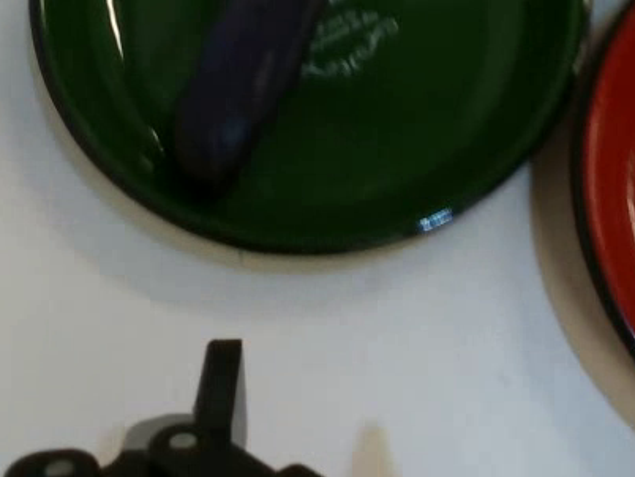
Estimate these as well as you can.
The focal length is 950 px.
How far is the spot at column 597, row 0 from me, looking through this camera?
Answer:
approx. 41.2 centimetres
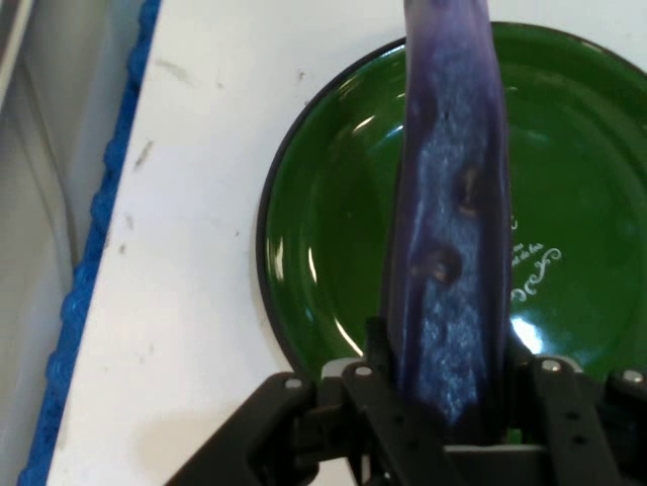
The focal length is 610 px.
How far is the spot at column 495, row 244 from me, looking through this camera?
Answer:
approx. 15.6 centimetres
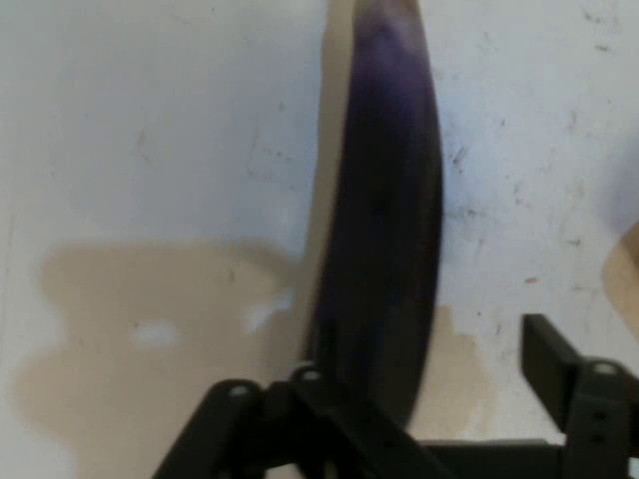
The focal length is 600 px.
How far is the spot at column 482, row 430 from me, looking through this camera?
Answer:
approx. 25.9 centimetres
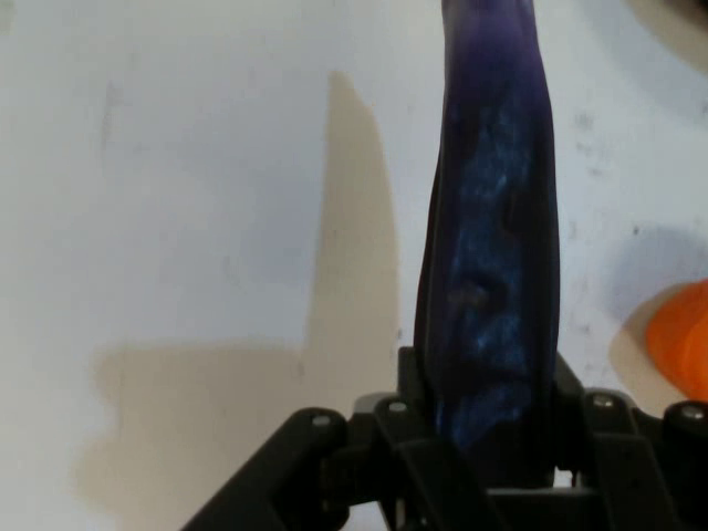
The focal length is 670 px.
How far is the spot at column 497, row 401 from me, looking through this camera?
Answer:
approx. 15.0 centimetres
